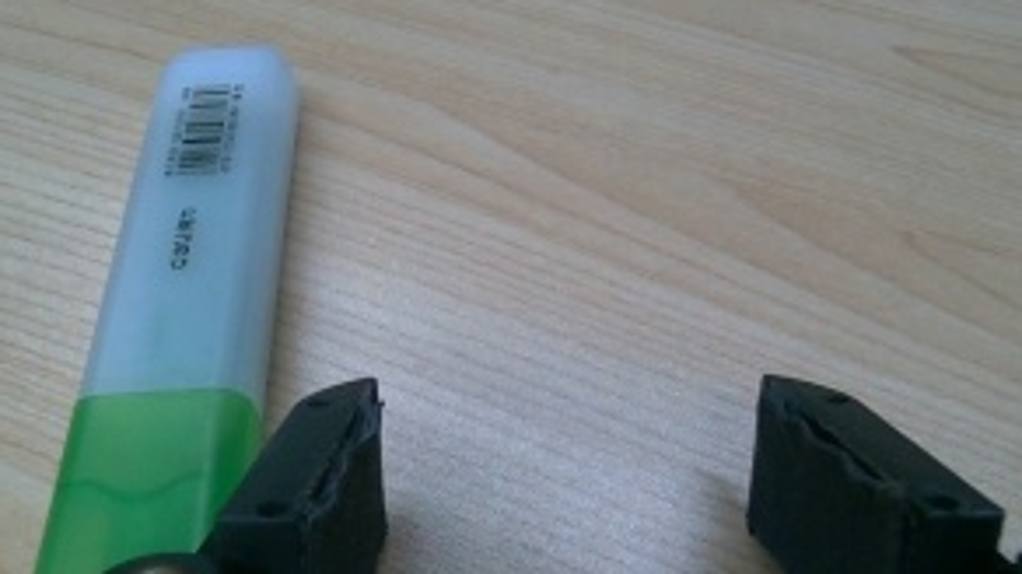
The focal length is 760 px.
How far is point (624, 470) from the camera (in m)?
0.115
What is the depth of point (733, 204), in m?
0.143
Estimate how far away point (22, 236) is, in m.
0.138
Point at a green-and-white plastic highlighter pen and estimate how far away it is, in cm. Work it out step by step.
Location: (166, 421)
Opposite edges: (92, 352), (262, 396)
Size in pixels = sqrt((262 - 92)^2 + (396 - 352)^2) = 176 px
Physical size: about 2.5 cm
Distance = focal length * physical size / size in pixels = 760 * 2.5 / 176 = 10.8 cm
